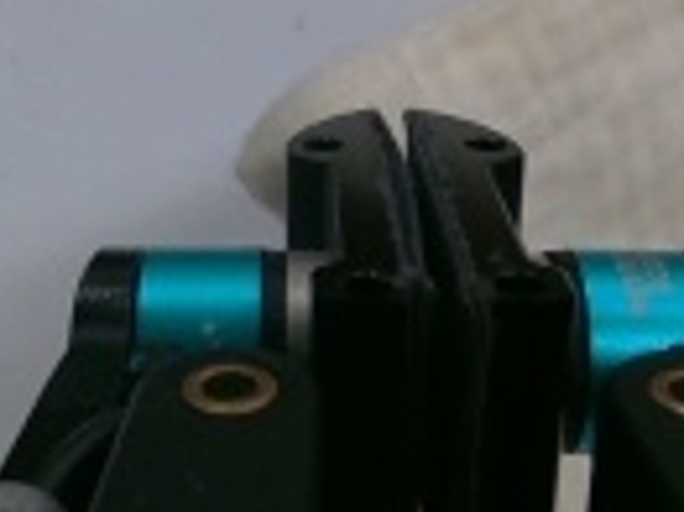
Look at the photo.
the surface at (300, 13) depth = 22.5 centimetres
the surface at (279, 378) ↔ the surface at (112, 373) distance = 1.6 centimetres
the surface at (404, 410) distance to camera = 8.4 centimetres
